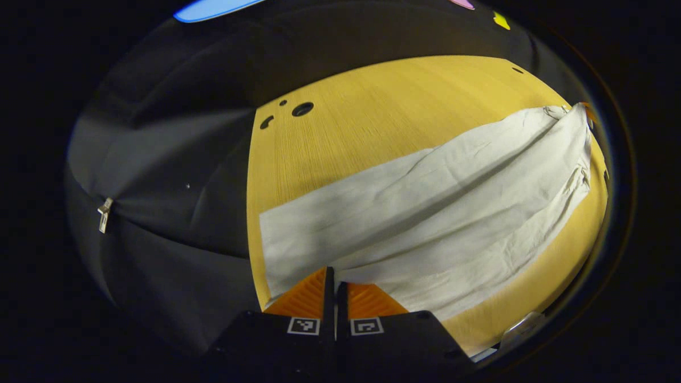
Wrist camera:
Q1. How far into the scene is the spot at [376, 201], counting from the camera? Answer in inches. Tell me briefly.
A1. The range from the camera to the spot at [376, 201] is 8.3 inches.

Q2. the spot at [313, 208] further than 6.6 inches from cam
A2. yes

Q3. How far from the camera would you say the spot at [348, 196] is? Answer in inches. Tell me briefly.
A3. The spot at [348, 196] appears at a camera distance of 9.0 inches.

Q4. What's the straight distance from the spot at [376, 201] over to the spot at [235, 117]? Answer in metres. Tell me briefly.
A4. Going straight from the spot at [376, 201] to the spot at [235, 117] covers 0.539 metres.

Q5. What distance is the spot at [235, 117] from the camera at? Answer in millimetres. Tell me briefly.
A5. In this image, the depth of the spot at [235, 117] is roughly 470 millimetres.

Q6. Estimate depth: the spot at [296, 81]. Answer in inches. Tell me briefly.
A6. Measured from the camera, the spot at [296, 81] is 16.8 inches away.

